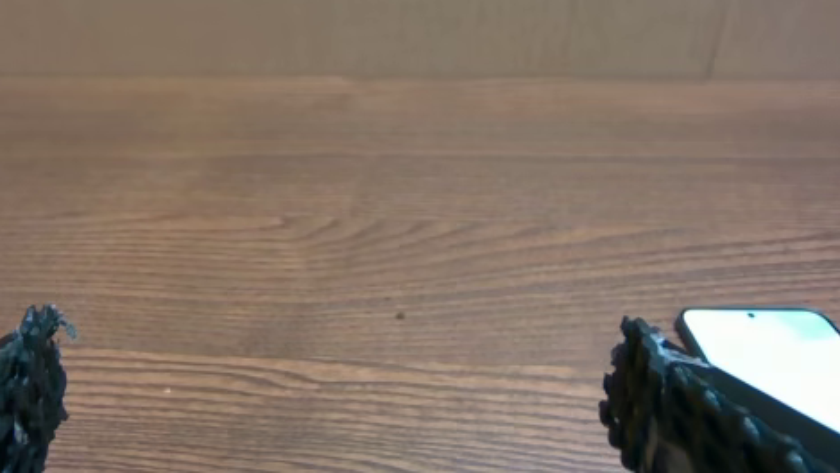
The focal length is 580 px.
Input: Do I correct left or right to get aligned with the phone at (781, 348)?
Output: Right, judging by the image.
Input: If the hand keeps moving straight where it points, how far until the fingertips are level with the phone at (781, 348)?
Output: Looks like 14.8 cm.
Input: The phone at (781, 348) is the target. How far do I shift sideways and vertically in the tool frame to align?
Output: Go 22.3 cm right and 14.6 cm down.
